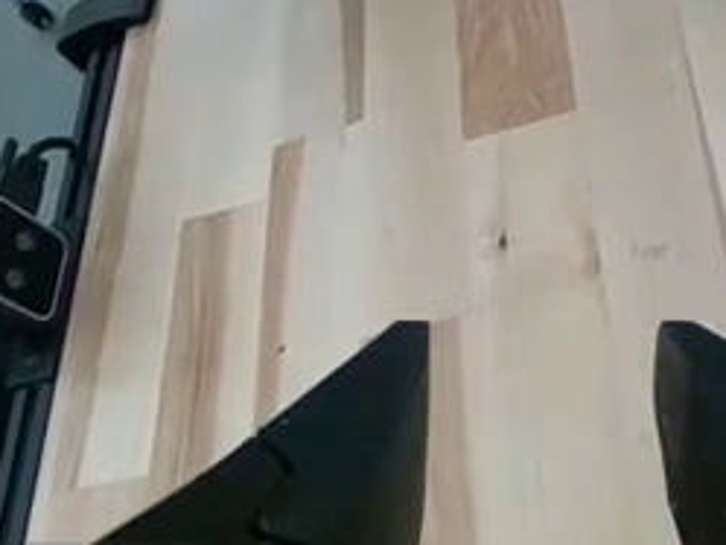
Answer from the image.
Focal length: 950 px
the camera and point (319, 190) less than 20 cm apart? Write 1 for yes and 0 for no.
0
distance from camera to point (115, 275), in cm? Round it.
~42 cm
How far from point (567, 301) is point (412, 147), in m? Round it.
~0.10 m
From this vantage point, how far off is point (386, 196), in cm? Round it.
~37 cm
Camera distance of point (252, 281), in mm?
~383 mm
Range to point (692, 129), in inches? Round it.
~13 in
